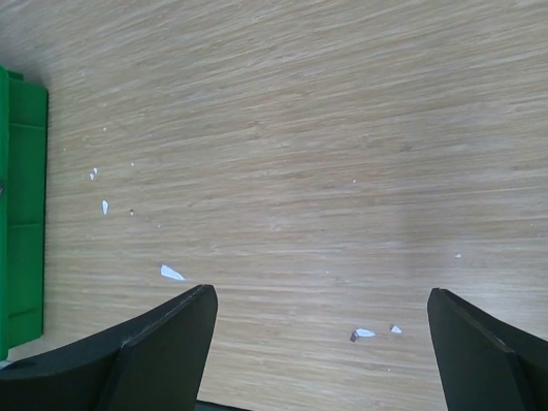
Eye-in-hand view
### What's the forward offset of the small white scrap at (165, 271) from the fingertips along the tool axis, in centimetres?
18.2 cm.

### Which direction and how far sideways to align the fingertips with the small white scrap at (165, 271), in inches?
Left 6.9 in.

